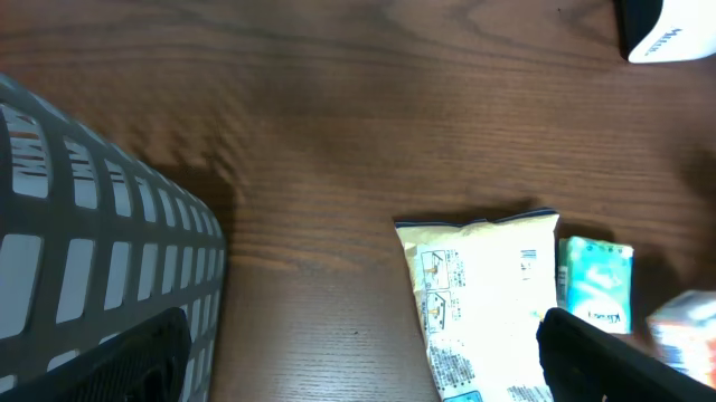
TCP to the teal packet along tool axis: 17 centimetres
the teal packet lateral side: Right
